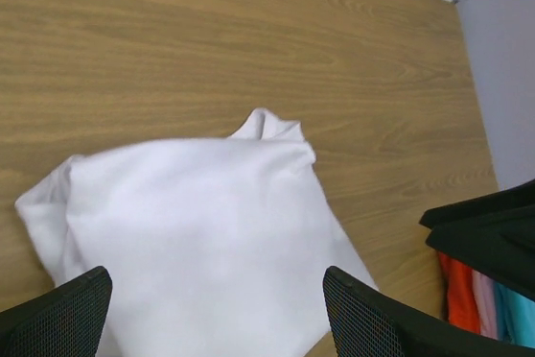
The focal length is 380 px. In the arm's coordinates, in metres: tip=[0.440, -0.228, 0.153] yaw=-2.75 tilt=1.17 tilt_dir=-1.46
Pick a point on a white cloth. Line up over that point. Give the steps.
White cloth: pixel (216, 235)
Going straight down, the gripper lands at: (129, 288)
Offset right in the picture ~ 0.064 m
Offset up in the picture ~ 0.042 m
Picture right, in the arm's axes = (cos(yaw), sin(yaw)) = (cos(-2.75), sin(-2.75)) = (-0.924, -0.382)
Picture up, in the arm's axes = (-sin(yaw), cos(yaw)) = (0.382, -0.924)
Move = offset right * picture right + offset up * picture up = 0.064 * (-0.924, -0.382) + 0.042 * (0.382, -0.924) = (-0.043, -0.063) m
Target = tip + move = (0.440, -0.228) + (-0.043, -0.063) = (0.397, -0.291) m
Length of the move = sqrt((-0.043)**2 + (-0.063)**2) = 0.076 m
Already lined up (within 0.02 m)? 0.076 >= 0.02, so no
